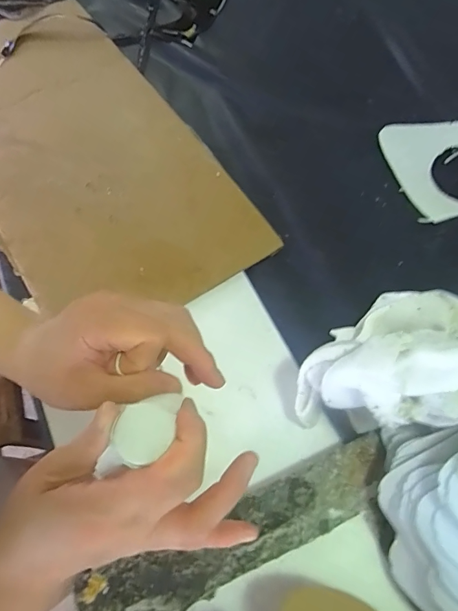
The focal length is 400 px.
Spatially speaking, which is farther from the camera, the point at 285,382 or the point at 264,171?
the point at 264,171

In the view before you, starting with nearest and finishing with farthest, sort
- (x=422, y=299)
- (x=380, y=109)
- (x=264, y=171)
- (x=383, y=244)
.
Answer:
1. (x=422, y=299)
2. (x=383, y=244)
3. (x=264, y=171)
4. (x=380, y=109)

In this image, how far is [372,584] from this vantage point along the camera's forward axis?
33.6 cm

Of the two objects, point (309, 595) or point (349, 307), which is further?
point (349, 307)

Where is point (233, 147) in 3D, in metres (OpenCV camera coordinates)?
(0.007, -0.230, 0.586)

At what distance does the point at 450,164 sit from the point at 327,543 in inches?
20.03

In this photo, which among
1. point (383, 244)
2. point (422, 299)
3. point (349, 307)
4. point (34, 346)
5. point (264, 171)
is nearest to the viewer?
point (34, 346)

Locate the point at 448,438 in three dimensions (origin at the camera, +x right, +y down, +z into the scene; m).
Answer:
(0.186, 0.112, 0.331)

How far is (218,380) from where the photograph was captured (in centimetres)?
24.6

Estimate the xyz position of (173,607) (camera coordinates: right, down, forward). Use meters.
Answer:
(-0.046, 0.252, 0.338)

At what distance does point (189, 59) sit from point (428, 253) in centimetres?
49.4

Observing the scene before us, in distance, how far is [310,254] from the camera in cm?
50.8

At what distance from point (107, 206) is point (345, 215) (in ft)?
1.032

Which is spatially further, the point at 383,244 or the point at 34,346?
the point at 383,244

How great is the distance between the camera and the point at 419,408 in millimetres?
337

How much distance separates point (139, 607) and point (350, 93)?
736mm

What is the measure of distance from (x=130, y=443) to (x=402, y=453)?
255mm

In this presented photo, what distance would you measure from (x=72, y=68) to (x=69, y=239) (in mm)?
327

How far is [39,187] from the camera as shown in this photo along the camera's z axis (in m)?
0.543

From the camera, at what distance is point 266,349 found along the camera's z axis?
0.450m

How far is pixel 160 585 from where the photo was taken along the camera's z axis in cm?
34.5

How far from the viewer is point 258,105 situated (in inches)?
24.73

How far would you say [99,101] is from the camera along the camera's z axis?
613 mm
